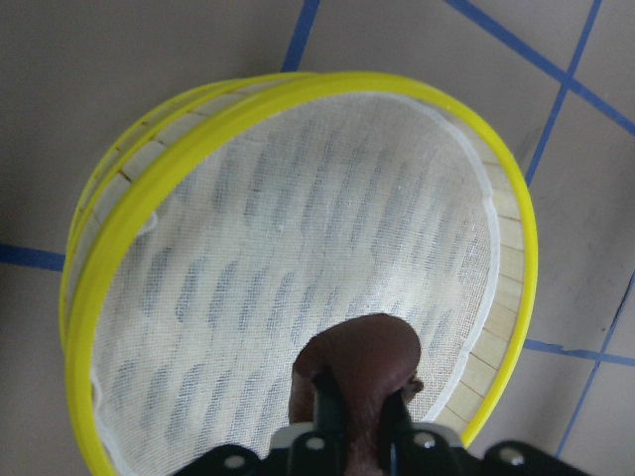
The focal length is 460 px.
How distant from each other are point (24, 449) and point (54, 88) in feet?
0.674

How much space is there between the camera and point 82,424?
0.158m

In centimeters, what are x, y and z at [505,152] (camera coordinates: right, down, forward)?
(8.8, -4.1, 21.9)

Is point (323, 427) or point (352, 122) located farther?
point (352, 122)

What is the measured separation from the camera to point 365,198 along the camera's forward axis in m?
0.231

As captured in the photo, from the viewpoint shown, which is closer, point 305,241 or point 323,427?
point 323,427

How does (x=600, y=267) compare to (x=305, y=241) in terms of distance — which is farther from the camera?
(x=600, y=267)

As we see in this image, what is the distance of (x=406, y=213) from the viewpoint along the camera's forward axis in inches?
9.56

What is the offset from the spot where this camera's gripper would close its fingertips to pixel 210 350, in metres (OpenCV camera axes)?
(-0.064, -0.006, 0.053)

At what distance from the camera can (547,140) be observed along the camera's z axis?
15.92 inches

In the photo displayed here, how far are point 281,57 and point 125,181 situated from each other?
0.493 ft

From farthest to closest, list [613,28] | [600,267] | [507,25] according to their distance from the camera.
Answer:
[600,267], [613,28], [507,25]

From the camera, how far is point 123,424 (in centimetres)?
19.5

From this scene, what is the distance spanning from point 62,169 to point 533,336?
0.444 meters

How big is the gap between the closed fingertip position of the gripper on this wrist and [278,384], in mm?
82

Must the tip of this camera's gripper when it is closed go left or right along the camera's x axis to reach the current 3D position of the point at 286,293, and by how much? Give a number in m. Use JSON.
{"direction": "left", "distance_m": 0.029}

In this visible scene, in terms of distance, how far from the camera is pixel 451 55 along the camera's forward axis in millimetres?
334

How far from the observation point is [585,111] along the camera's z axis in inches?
16.49

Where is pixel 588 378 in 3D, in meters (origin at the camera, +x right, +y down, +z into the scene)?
(0.319, 0.169, 0.546)

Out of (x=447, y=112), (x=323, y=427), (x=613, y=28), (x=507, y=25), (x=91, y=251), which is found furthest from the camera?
(x=613, y=28)

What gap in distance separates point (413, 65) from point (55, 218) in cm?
24.6

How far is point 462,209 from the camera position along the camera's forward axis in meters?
0.250

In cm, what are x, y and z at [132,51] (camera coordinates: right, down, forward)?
(-9.9, -9.7, 24.0)

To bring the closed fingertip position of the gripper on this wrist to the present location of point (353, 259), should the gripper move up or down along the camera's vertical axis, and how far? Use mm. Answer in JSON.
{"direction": "up", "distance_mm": 47}

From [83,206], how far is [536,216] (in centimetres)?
37.2

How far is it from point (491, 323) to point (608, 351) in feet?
1.260

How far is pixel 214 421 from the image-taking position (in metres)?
0.221
